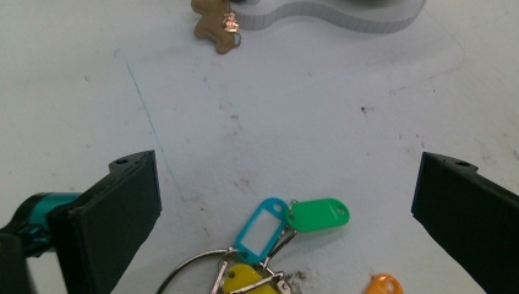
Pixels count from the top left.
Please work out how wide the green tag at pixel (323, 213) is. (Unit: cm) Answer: around 2.0 cm
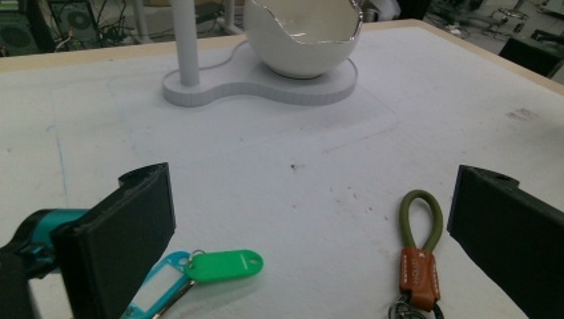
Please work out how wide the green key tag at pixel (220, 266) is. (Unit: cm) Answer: around 1.8 cm
